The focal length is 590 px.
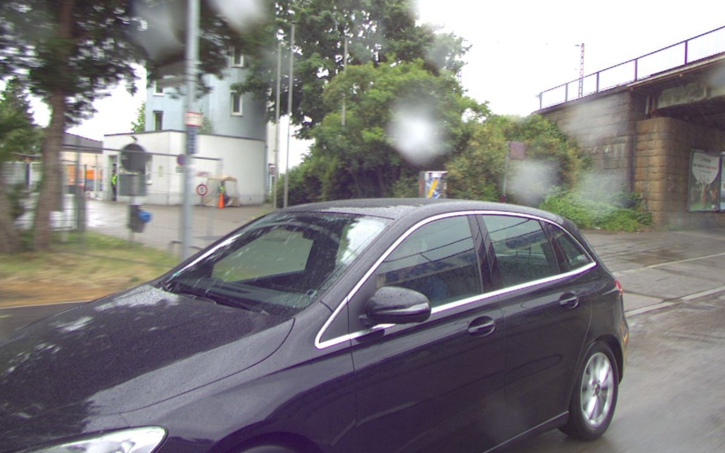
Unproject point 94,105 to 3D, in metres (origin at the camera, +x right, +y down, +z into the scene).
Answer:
(-5.68, -2.46, 12.17)

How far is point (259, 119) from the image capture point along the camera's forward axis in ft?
118

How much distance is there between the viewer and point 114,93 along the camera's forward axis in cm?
1247

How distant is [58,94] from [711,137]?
28.6m

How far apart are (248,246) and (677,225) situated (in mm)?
25732

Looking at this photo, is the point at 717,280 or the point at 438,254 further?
the point at 717,280

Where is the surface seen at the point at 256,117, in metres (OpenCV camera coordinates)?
(-6.46, -6.36, 35.55)

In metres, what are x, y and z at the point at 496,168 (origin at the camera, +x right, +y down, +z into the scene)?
(4.22, -1.78, 19.18)

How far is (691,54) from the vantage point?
76.5ft

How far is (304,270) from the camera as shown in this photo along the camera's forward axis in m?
4.16

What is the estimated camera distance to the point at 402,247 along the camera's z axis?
9.62 feet

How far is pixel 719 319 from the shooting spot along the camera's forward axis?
8.19 m

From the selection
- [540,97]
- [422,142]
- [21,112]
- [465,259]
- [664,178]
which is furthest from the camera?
[540,97]

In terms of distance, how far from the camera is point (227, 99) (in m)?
34.9

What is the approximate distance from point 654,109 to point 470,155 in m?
12.5

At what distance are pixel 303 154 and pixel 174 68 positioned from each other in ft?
64.3

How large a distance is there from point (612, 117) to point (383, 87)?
46.7ft

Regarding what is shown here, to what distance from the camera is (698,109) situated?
2705 centimetres

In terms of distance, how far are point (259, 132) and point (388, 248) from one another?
34077 millimetres

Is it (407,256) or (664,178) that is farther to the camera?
(664,178)

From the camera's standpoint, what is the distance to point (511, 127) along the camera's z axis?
74.9ft

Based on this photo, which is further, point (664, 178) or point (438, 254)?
point (664, 178)

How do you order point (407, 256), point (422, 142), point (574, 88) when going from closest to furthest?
point (407, 256)
point (422, 142)
point (574, 88)
